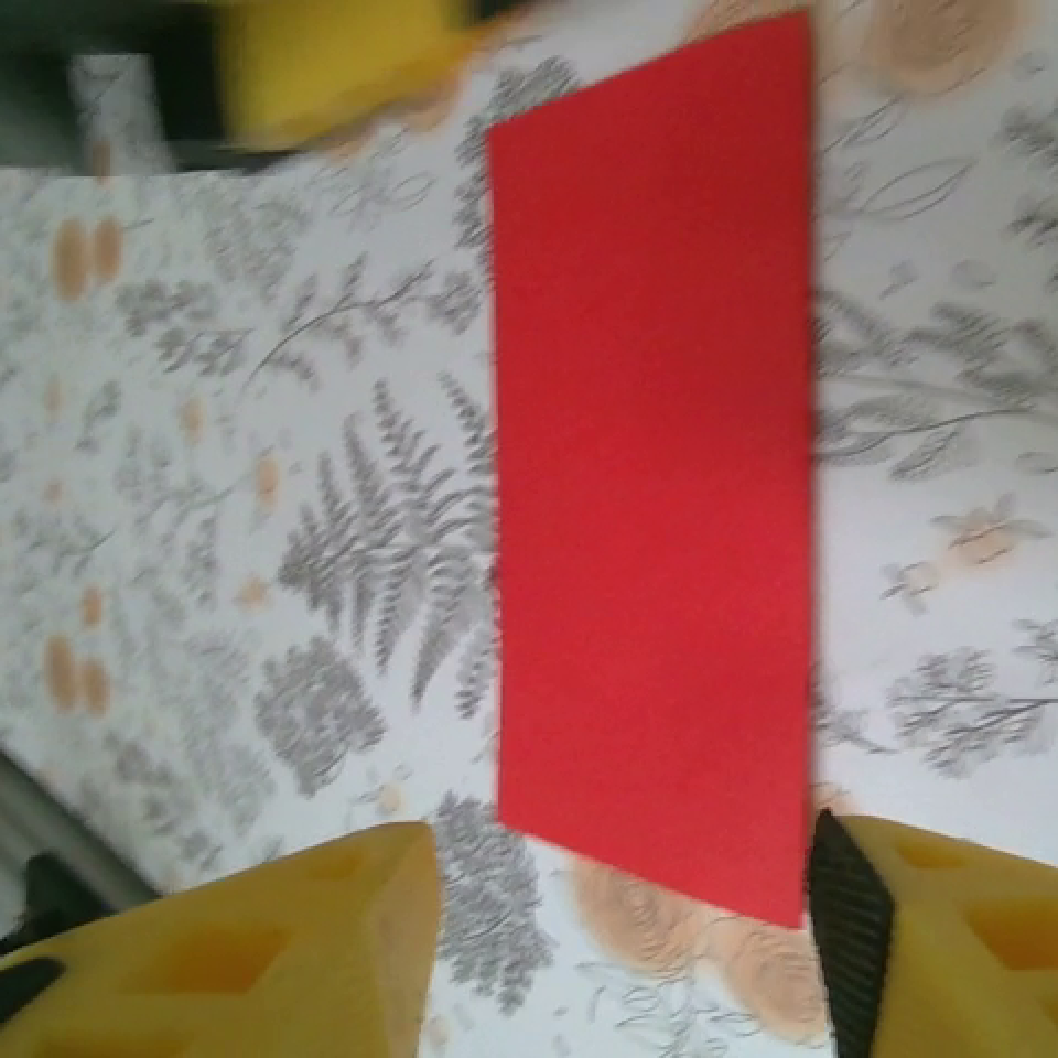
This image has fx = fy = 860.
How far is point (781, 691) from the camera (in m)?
0.187
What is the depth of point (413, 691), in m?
0.265
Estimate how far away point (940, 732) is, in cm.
16.8
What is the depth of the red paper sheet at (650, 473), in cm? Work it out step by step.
Real size ~ 19.4 cm
Edge pixels: (650, 65), (650, 878)
Size in the image = 878 - 65 = 813 px
Depth = focal length * real size / size in the image = 860 * 19.4 / 813 = 20.5 cm
